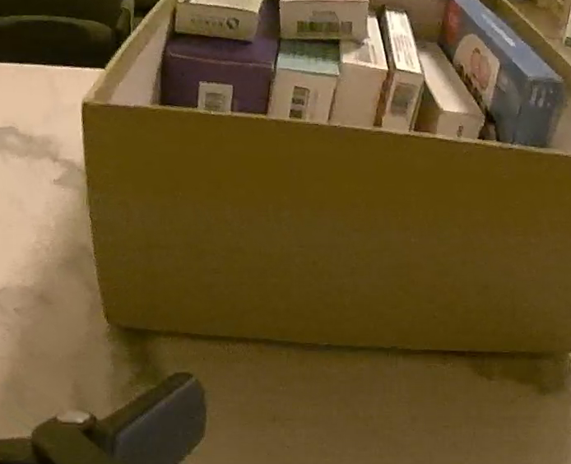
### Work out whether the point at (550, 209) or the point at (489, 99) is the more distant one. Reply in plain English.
My answer is the point at (489, 99).

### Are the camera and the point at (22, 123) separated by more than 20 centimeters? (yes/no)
yes

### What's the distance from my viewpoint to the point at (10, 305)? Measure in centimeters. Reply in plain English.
Estimated at 26.8 centimeters.

